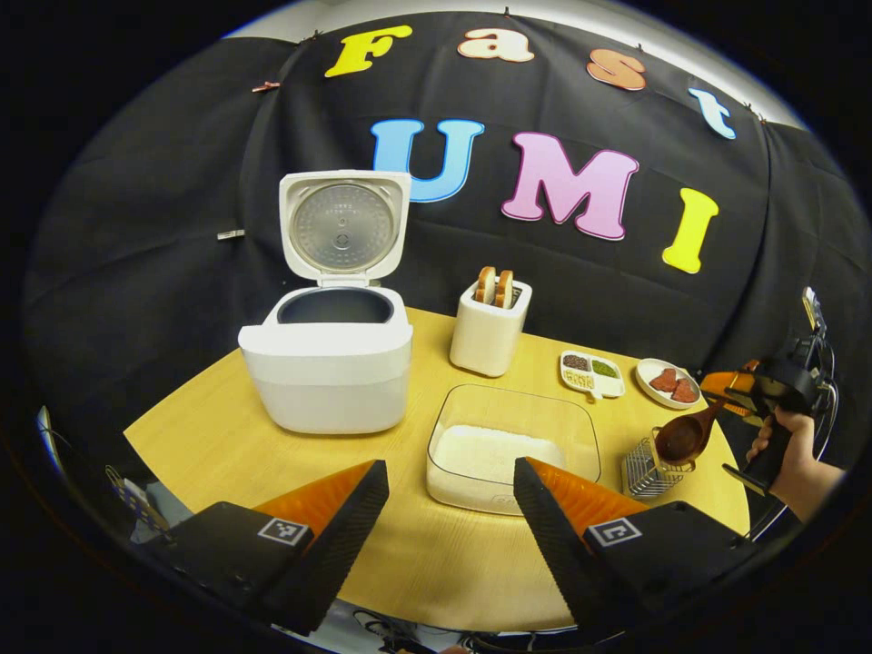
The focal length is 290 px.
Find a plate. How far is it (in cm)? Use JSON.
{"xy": [669, 381], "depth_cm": 56.9}
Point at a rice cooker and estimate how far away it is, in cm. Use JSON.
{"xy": [328, 368], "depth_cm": 30.2}
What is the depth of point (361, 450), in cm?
37.8
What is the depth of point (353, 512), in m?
0.09
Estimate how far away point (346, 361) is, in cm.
30.3
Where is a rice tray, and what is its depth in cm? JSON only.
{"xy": [511, 445], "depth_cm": 39.4}
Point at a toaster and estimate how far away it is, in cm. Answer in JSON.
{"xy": [490, 329], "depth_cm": 51.6}
